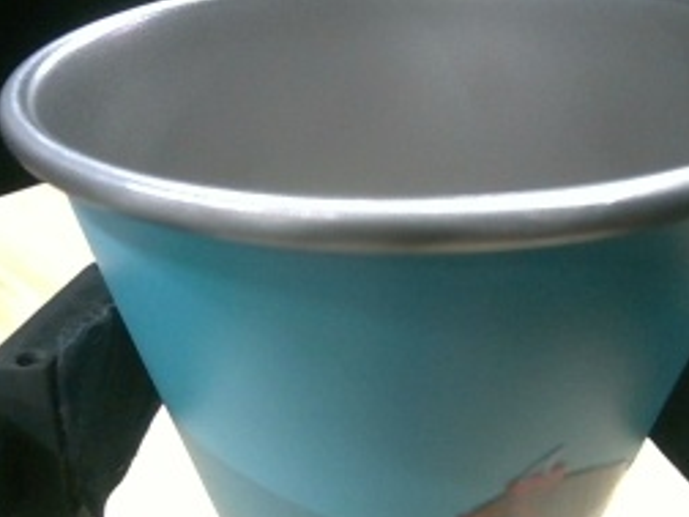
the cup located at (x=411, y=362) depth (from camera) ... 44 mm
front-most of point (x=47, y=206), point (x=203, y=47) ... point (x=203, y=47)
point (x=611, y=56) observed depth ... 84 mm
